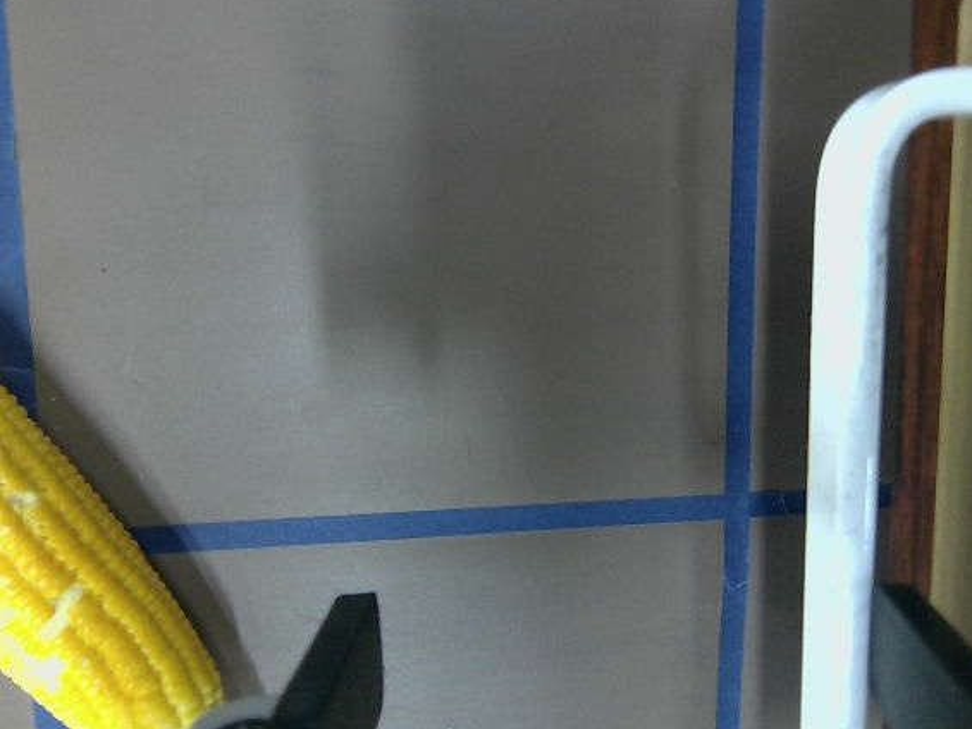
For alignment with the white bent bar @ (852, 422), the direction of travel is right.
